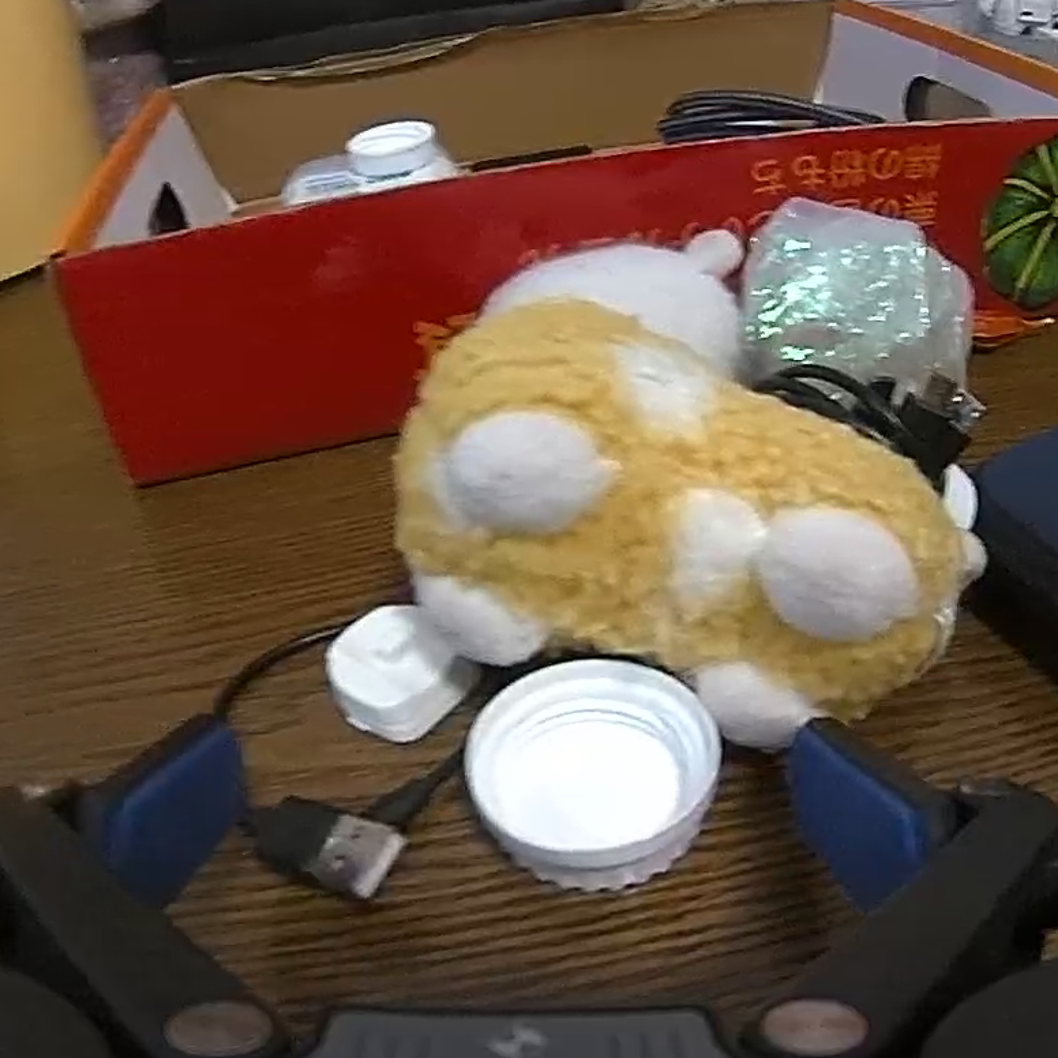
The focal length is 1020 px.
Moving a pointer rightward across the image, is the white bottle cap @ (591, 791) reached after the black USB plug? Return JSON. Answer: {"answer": "yes"}
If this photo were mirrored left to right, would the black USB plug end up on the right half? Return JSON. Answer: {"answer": "yes"}
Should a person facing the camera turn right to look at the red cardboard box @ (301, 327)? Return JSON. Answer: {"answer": "yes"}
